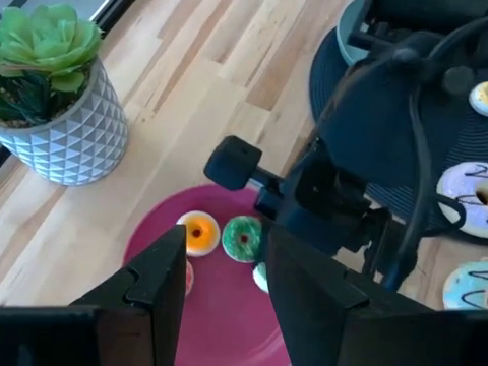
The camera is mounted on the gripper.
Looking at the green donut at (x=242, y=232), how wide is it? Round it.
0.04 meters
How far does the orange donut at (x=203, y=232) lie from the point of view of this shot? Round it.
0.36 meters
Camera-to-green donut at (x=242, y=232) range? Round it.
0.35 meters
